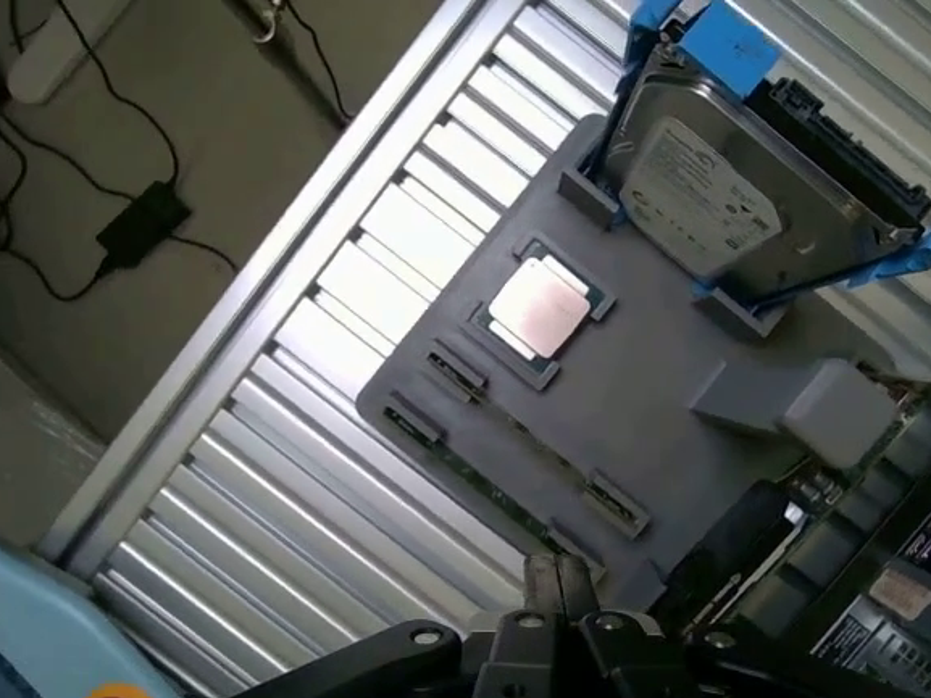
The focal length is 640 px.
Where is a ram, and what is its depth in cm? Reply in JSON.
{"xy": [486, 487], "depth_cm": 34.1}
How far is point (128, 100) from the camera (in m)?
1.068
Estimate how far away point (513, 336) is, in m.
0.329
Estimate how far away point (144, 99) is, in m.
1.182
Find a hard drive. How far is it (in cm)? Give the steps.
Location: (701, 176)
Edge pixels: (634, 87), (850, 267)
Size in pixels = sqrt((850 - 634)**2 + (267 - 87)**2) = 281 px
Physical size ~ 9.8 cm
Depth = focal length * physical size / size in pixels = 640 * 9.8 / 281 = 22.3 cm
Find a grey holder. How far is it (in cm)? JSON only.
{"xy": [667, 469], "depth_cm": 34.1}
